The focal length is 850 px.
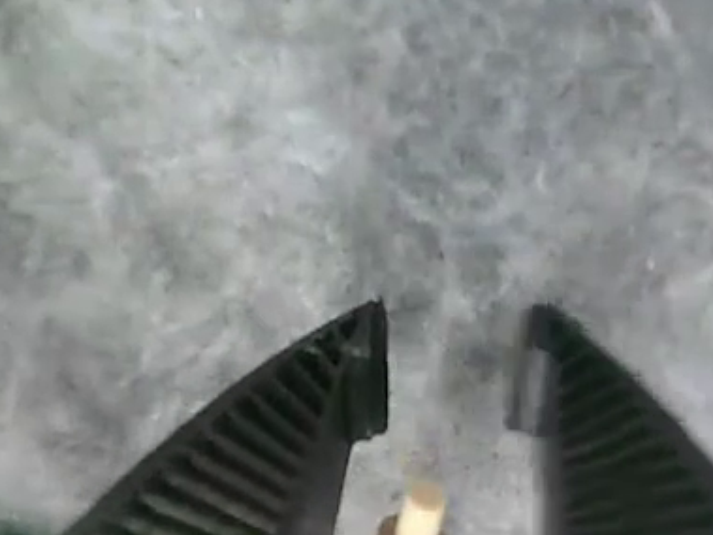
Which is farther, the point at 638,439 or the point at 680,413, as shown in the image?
the point at 680,413

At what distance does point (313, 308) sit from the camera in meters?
0.126

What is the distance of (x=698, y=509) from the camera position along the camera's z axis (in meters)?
0.088

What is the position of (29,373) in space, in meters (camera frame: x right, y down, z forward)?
(-0.049, 0.016, 0.138)

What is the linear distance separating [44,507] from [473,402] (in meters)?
0.075

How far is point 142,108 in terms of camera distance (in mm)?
112

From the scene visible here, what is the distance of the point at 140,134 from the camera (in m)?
0.115

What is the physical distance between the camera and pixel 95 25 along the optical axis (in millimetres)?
107

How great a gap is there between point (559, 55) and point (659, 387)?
0.055m

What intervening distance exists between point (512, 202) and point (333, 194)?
2.4 cm

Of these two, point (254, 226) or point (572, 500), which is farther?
point (254, 226)

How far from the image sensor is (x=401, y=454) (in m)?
0.140

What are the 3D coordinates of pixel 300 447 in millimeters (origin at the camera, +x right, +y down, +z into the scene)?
(-7, 21, 105)

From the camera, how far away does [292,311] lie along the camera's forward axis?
0.416ft

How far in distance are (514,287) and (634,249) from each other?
0.018 m

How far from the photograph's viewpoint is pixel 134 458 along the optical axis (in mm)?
146

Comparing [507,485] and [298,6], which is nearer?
[298,6]

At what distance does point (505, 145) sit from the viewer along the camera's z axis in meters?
0.109

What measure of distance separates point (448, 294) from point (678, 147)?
0.038m

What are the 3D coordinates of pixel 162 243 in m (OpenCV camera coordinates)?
(-0.027, -0.003, 0.123)

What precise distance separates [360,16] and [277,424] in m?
0.051
